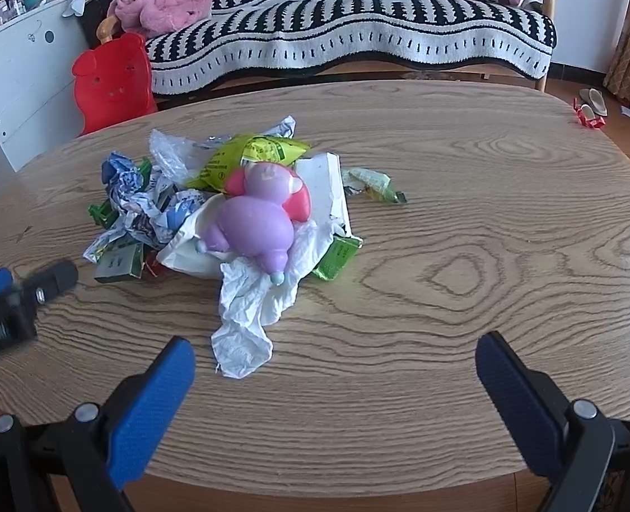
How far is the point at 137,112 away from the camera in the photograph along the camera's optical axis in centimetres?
99.8

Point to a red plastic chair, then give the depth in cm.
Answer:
(113, 82), 95.1 cm

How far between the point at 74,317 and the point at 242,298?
192mm

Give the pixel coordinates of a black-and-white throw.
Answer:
(351, 17)

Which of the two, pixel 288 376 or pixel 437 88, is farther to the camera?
pixel 437 88

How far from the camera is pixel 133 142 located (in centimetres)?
48.8

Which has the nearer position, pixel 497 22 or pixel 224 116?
pixel 224 116

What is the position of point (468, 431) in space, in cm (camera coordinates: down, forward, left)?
(10.8, 17.4, -9.1)

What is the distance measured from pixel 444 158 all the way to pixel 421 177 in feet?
0.150

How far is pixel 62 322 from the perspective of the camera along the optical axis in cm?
27.0

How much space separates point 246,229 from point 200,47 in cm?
103.0

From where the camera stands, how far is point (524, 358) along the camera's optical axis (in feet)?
0.640

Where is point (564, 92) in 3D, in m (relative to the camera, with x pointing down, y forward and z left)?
(-0.889, 1.343, -1.352)

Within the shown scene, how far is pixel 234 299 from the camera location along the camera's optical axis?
0.765 feet

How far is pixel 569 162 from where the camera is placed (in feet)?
1.044

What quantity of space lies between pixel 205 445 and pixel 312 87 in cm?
51.0

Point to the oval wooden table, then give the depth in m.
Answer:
(502, 236), 0.265 m

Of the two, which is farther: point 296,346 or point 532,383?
point 296,346

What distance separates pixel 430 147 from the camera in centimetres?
35.9

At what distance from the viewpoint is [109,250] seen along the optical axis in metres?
0.265

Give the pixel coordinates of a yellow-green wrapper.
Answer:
(243, 153)
